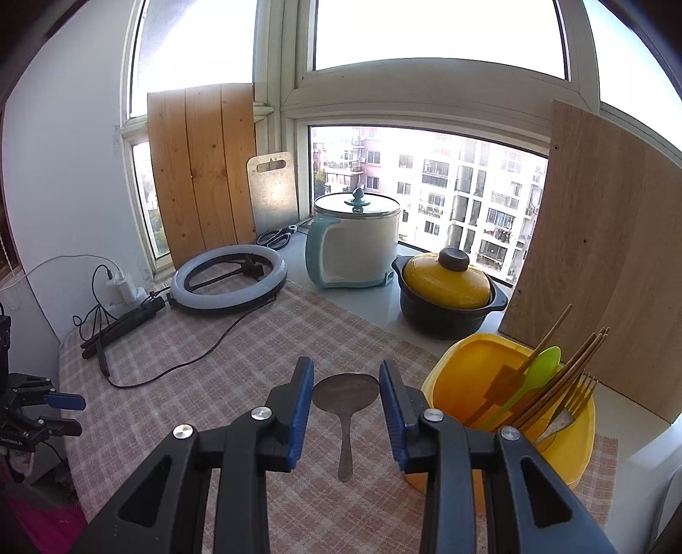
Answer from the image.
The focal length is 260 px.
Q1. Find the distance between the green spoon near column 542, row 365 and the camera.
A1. Its depth is about 164mm.

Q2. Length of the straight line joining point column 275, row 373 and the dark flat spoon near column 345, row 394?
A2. Around 228mm.

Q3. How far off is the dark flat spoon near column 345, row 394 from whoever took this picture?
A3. Maybe 135mm.

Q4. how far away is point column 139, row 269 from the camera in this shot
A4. 468mm from the camera.

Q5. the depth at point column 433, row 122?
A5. That's 399mm.

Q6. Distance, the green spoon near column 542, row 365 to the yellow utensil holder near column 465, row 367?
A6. ~71mm

